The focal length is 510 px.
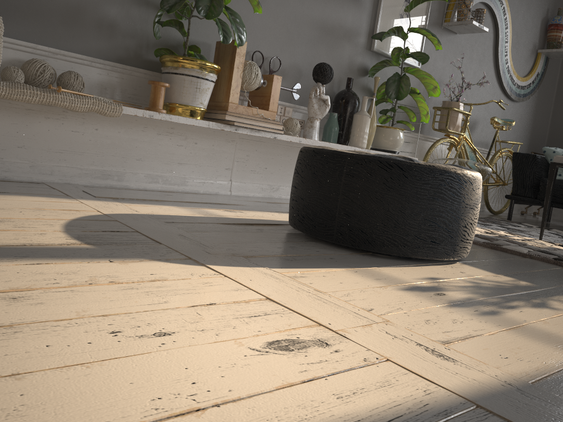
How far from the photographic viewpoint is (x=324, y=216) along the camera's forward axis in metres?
1.79

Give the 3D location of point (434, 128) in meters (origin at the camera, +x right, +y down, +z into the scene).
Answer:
(1.21, -0.65, 4.01)

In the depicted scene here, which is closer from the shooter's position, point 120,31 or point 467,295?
point 467,295

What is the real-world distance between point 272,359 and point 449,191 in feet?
3.74

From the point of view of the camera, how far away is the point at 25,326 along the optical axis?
762 mm

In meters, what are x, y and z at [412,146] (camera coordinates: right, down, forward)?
(1.06, -0.52, 4.09)

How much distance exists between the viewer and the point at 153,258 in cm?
126

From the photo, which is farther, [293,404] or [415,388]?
[415,388]

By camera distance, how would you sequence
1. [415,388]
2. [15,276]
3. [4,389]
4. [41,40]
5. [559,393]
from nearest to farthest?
1. [4,389]
2. [415,388]
3. [559,393]
4. [15,276]
5. [41,40]

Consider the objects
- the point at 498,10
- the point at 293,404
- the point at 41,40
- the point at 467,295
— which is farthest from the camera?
the point at 498,10

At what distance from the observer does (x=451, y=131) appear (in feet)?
13.0

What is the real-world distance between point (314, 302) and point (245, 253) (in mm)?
421

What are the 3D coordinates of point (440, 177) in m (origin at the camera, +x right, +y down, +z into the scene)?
(0.53, -0.11, 1.70)

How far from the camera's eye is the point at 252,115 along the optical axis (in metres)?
2.69

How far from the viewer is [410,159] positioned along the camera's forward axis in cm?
186

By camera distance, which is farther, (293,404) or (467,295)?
(467,295)

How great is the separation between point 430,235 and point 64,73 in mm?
1637

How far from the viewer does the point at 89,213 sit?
1.72 m

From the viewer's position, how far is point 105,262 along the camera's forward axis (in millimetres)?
1166

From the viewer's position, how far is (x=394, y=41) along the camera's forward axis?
145 inches

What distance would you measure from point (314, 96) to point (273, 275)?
1994mm

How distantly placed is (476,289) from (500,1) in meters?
3.92

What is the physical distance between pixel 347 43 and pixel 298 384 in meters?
3.04
